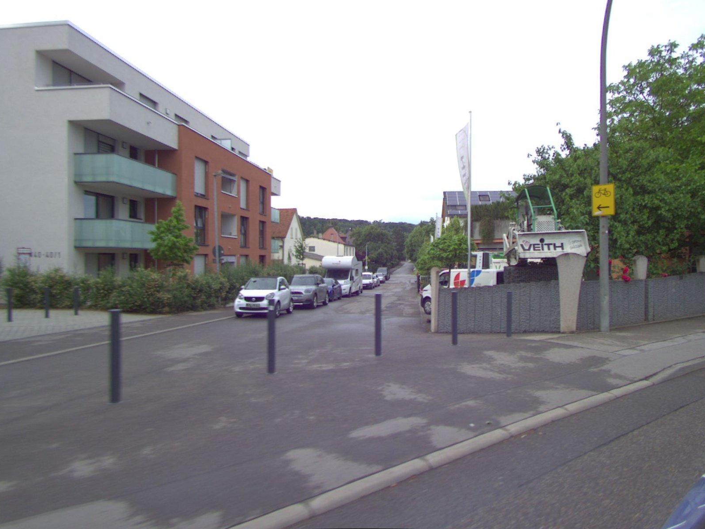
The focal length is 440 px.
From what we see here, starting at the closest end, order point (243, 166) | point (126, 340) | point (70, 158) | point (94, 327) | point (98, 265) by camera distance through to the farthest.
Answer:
point (126, 340) < point (94, 327) < point (70, 158) < point (98, 265) < point (243, 166)

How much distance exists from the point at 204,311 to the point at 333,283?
10.8 m

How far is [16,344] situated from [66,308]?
8.42m

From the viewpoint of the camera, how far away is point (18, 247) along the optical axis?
20.4 m

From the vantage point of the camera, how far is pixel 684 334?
840 cm

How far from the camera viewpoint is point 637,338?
7849mm

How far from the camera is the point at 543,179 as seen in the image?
1503 cm

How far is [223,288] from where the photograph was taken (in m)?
19.7

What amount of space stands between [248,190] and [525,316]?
28469 mm

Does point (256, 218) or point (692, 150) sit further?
point (256, 218)

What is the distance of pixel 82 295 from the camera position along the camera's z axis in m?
17.2

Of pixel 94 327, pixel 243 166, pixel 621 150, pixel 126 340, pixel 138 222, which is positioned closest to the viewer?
pixel 126 340

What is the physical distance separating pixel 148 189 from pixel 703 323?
75.2 feet

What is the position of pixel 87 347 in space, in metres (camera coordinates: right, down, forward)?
(-5.51, 1.66, 9.30)

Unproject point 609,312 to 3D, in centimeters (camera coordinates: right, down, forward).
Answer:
(585, 105, 979)

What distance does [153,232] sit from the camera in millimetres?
18512

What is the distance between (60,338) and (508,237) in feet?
39.0

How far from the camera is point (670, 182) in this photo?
14.6 m

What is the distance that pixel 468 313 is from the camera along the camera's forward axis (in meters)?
11.4

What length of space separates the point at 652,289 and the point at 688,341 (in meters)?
3.83

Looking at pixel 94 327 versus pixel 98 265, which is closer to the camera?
pixel 94 327

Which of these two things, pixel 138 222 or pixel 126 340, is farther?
pixel 138 222

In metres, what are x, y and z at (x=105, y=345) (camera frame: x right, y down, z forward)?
(-5.22, 1.66, 9.46)
